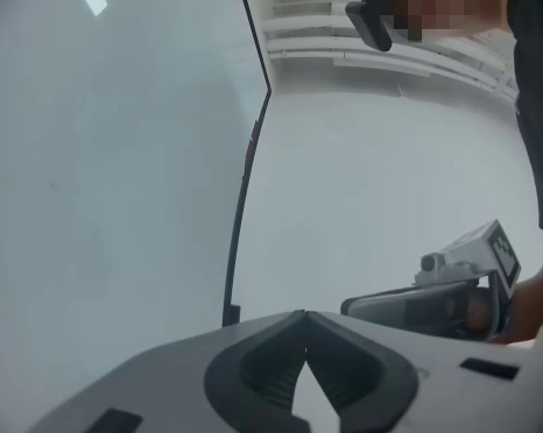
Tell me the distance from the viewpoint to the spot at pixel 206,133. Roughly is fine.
26 cm
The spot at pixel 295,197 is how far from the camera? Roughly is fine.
101 cm
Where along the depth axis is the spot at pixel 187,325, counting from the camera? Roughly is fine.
22 cm
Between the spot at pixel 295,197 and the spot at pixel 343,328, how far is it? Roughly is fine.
96 cm
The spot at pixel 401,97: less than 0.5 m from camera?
nope
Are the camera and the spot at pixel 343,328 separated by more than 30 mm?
yep
